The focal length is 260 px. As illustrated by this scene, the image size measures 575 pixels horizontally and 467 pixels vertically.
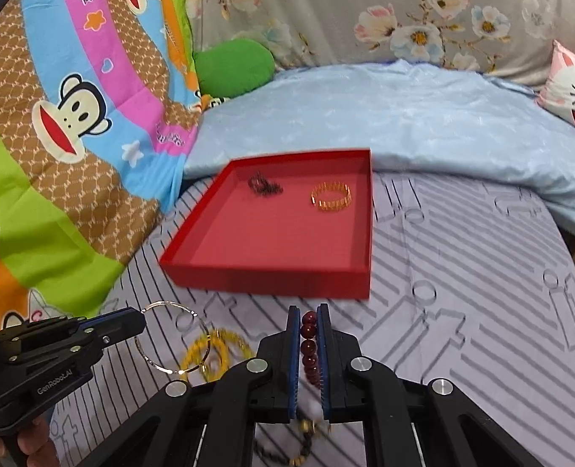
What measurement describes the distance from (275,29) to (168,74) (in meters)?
0.556

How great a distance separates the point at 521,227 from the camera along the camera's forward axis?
0.821 ft

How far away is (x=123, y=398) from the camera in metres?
0.213

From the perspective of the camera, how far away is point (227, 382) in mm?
64

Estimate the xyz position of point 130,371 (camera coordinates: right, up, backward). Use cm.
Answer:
(-19.0, -15.8, -23.8)

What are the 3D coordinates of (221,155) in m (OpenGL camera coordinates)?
(-0.132, 0.154, -0.492)

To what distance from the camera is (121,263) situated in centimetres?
38.4

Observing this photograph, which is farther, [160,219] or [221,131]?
[221,131]

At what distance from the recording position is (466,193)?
1.055ft

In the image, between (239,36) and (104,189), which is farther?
(239,36)

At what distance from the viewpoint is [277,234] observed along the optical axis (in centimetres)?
34.7

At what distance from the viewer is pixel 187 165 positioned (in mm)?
513

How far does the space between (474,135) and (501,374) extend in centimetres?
44.0

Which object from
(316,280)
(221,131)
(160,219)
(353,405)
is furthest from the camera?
(221,131)

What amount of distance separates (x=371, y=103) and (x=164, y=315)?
62.0 cm

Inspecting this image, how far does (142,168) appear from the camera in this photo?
1.642 ft

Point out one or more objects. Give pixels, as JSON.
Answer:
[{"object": "dark red bead bracelet", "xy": [308, 345]}, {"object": "dark beaded strand", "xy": [294, 451]}]

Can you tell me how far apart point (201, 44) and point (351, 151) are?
0.968 metres
